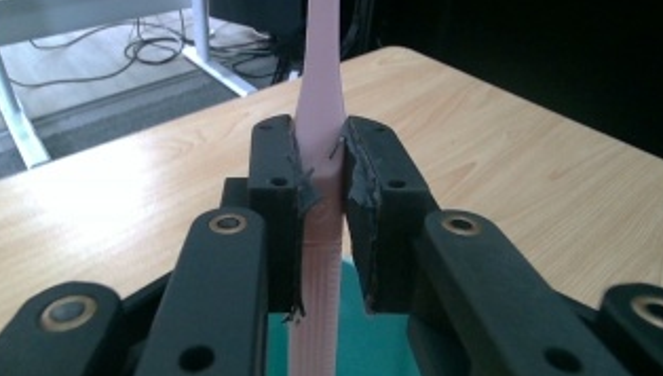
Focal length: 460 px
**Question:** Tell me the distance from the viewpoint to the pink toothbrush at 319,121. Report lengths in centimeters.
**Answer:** 10.3 centimeters

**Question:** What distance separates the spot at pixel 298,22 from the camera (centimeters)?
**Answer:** 162.1 centimeters

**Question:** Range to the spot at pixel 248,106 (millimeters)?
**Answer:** 452 millimeters

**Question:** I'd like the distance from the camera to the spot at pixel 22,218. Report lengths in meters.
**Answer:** 0.307 meters

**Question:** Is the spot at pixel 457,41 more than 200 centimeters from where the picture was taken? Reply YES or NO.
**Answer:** NO

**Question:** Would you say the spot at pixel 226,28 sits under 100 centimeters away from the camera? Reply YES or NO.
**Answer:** NO

